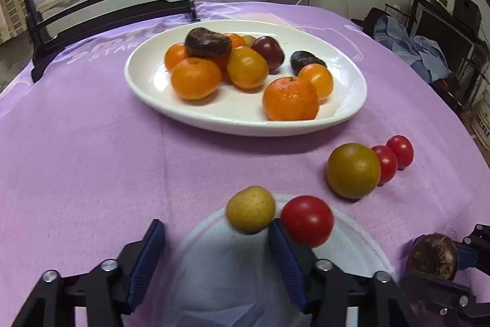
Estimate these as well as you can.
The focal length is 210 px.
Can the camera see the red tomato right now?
yes
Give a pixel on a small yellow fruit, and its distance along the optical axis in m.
x=250, y=209, 0.11 m
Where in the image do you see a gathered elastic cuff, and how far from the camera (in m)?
no gathered elastic cuff visible
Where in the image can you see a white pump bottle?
white pump bottle not visible
